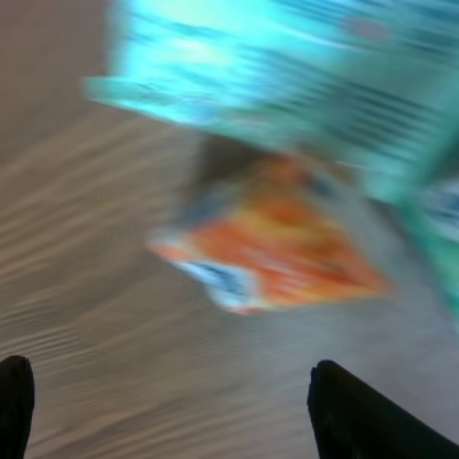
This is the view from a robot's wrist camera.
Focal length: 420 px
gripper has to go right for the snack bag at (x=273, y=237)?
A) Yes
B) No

A) Yes

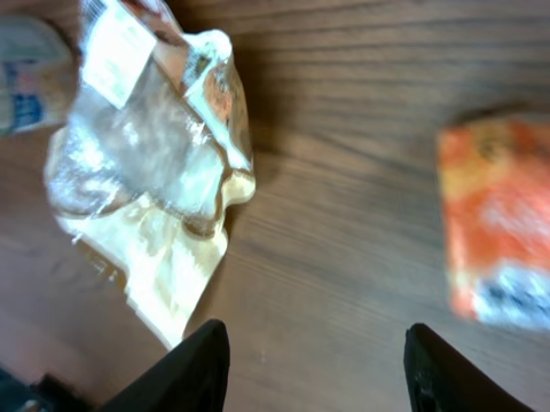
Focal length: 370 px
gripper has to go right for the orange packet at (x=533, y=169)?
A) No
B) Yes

B) Yes

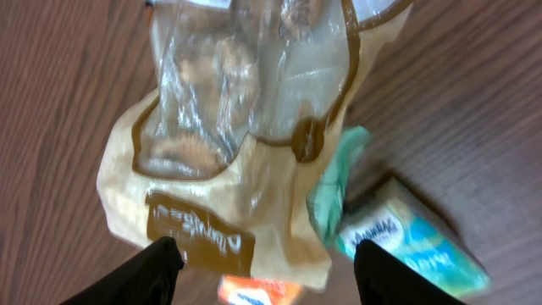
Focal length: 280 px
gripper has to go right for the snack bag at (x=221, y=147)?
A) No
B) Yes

A) No

